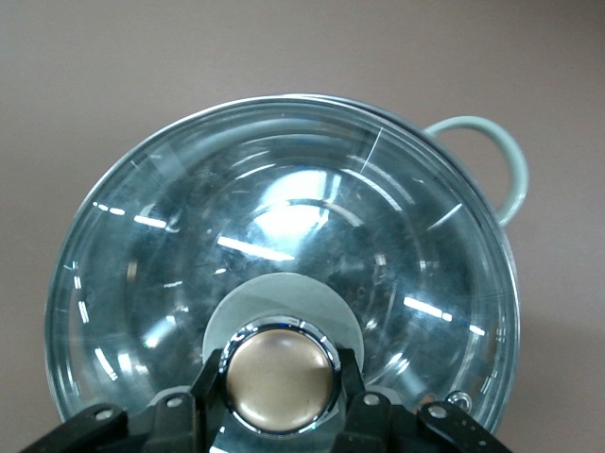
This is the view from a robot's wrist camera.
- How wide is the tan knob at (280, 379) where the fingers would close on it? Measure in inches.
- 1.5 inches.
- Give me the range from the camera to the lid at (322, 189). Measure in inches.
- 7.9 inches.
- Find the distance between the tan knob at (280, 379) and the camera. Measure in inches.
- 5.3 inches.
